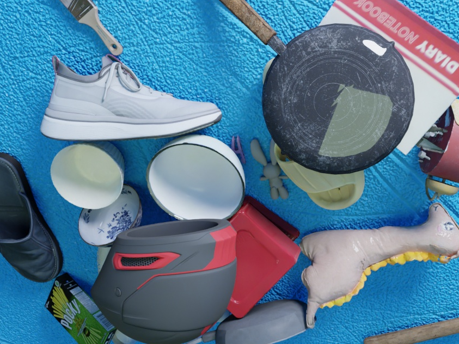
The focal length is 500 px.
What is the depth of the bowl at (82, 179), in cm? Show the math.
Opposite edges: (50, 175), (124, 175)
True size across the view ≈ 11.9 cm
Size in pixels = 124 - 50 = 74 px
Distance from the camera = focal length · true size / size in pixels = 500 · 11.9 / 74 = 80.4 cm
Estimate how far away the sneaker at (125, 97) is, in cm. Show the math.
Opposite edges: (45, 109), (220, 109)
True size across the view ≈ 26.0 cm
Size in pixels = 220 - 45 = 175 px
Distance from the camera = focal length · true size / size in pixels = 500 · 26.0 / 175 = 74.3 cm
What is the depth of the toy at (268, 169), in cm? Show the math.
Opposite edges: (256, 138), (279, 197)
True size across the view ≈ 10.1 cm
Size in pixels = √((279 - 256)² + (197 - 138)²) = 63 px
Distance from the camera = focal length · true size / size in pixels = 500 · 10.1 / 63 = 80.2 cm
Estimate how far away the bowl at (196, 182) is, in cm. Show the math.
Opposite edges: (146, 177), (244, 177)
True size across the view ≈ 15.4 cm
Size in pixels = 244 - 146 = 98 px
Distance from the camera = focal length · true size / size in pixels = 500 · 15.4 / 98 = 78.6 cm
